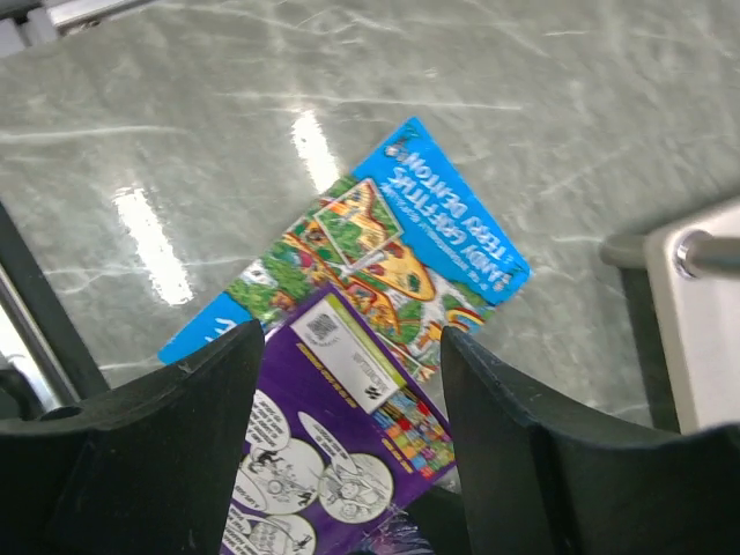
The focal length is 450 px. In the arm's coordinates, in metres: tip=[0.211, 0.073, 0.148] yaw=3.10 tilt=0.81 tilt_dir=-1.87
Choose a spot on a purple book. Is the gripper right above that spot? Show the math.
Purple book: at (348, 442)
Spot straight below the gripper: (311, 293)
Error right in the image ≈ 0.020 m
Error up in the image ≈ -0.085 m
Image right, in the arm's axes = (cos(yaw), sin(yaw)) = (cos(3.10), sin(3.10)) = (-0.999, 0.042)
Image up, in the arm's axes = (-sin(yaw), cos(yaw)) = (-0.042, -0.999)
Move = error right × image right + error up × image up = 0.020 × (-0.999, 0.042) + (-0.085) × (-0.042, -0.999) = (-0.016, 0.086) m
New position = tip + move = (0.211, 0.073) + (-0.016, 0.086) = (0.195, 0.159) m
Distance to move = √((-0.016)² + 0.086²) = 0.087 m
Lined up (within 0.02 m)? 0.087 ≥ 0.02, so no
